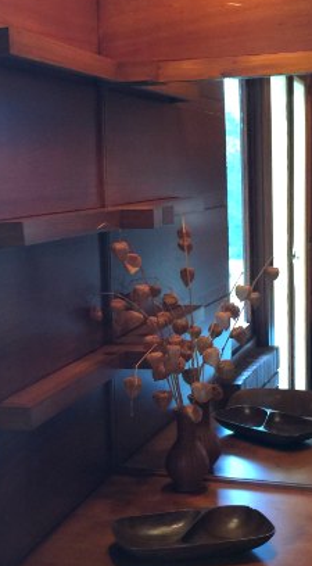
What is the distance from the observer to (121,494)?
1.89 meters

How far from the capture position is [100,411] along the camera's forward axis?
1.94m

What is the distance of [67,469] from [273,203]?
68cm

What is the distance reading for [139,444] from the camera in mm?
2110

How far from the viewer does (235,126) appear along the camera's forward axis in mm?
1942

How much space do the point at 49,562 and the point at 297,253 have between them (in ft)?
2.48

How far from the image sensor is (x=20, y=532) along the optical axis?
5.17ft

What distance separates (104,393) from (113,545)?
41 centimetres

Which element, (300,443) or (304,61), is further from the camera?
(300,443)

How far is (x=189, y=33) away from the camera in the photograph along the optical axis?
6.17 ft

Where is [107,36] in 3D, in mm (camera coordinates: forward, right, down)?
(1928, -102, -517)

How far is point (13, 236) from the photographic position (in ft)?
4.50

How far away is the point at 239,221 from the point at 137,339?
34 centimetres

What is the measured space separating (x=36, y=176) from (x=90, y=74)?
0.21 m

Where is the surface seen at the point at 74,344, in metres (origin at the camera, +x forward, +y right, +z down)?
(1.78, -0.16, 0.12)

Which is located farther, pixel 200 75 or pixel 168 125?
pixel 168 125

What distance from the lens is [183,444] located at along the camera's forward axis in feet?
6.12

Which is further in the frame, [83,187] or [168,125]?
[168,125]

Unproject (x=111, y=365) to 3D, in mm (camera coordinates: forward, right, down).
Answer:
(1796, -89, 165)

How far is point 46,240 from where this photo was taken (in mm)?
1442

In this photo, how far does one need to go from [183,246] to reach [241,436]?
0.49m
